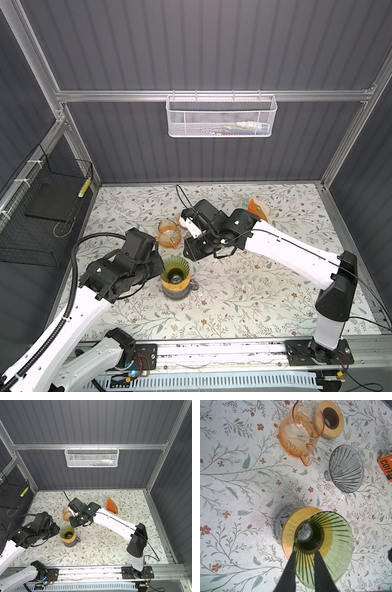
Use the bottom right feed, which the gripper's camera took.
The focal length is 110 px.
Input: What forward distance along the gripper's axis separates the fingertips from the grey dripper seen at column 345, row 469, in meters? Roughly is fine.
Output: 0.25 m.
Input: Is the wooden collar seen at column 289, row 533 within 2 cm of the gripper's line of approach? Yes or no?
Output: No.
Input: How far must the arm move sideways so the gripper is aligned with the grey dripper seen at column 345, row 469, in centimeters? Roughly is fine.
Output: Right by 12 cm.
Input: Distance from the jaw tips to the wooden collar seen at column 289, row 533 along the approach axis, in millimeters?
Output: 74 mm.
